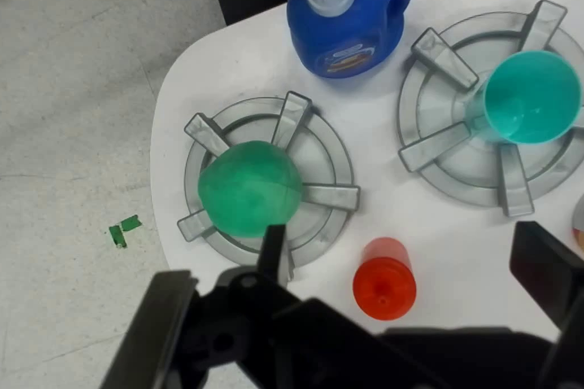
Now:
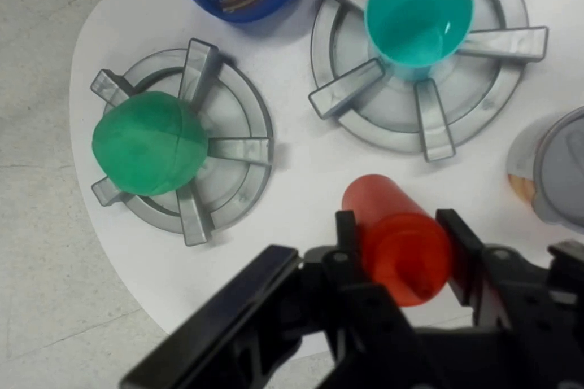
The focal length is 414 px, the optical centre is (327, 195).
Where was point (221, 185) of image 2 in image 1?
[301, 225]
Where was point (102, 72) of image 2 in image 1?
[197, 115]
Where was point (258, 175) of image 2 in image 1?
[339, 218]
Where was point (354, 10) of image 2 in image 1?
[442, 75]
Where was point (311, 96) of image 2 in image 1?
[401, 151]
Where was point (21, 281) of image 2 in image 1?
[22, 293]
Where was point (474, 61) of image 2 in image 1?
hidden
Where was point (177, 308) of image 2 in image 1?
hidden
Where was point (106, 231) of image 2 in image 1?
[177, 263]
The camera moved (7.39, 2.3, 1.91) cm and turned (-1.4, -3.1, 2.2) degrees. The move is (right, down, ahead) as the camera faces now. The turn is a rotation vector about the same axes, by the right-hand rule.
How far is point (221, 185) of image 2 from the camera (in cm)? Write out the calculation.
Match in image 1: (301, 225)
Lens distortion: small
Corrected for the turn = (301, 225) rotated by (1.4, 3.1, -2.2) degrees = (324, 215)
Disparity in x = 324 - 221 = 103 px
Pixels from centre = 324 - 327 = -3 px
Depth = (focal length * move right - pixels from centre * move ahead) / disparity = (414 * 7.39 - (-3) * 1.91) / 103 = (3059.46 - (-5.73)) / 103 = 3065.19 / 103 = 29.8 cm
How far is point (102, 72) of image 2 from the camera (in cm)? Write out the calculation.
Match in image 1: (197, 115)
Lens distortion: small
Corrected for the turn = (197, 115) rotated by (1.4, 3.1, -2.2) degrees = (218, 110)
Disparity in x = 218 - 102 = 116 px
Pixels from centre = 218 - 327 = -109 px
Depth = (focal length * move right - pixels from centre * move ahead) / disparity = (414 * 7.39 - (-109) * 1.91) / 116 = (3059.46 - (-208.19)) / 116 = 3267.65 / 116 = 28.2 cm
